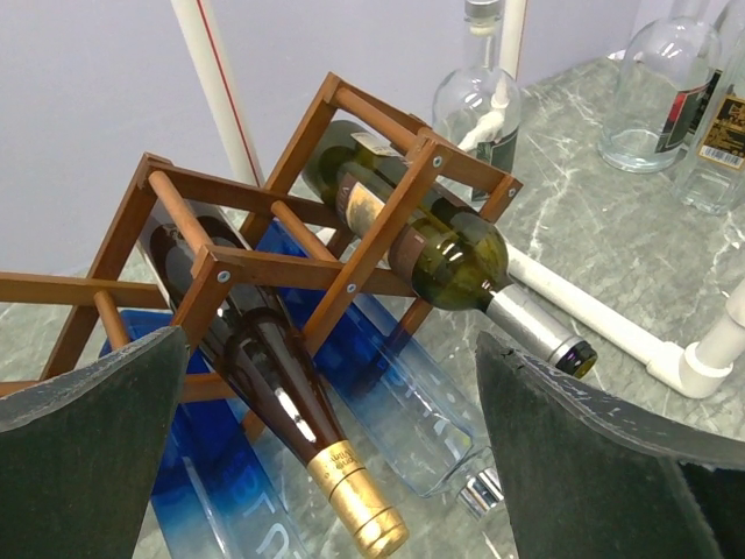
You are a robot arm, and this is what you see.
If a laser dot intended for the wine bottle at [254, 349] fell on the gold cap at [370, 517], would the dot be off to the left or right of where it should be? Right.
In image terms, which way, right or left, should the gripper shift to go from the gold cap at [370, 517] over to the wine bottle at [254, 349]? Left.
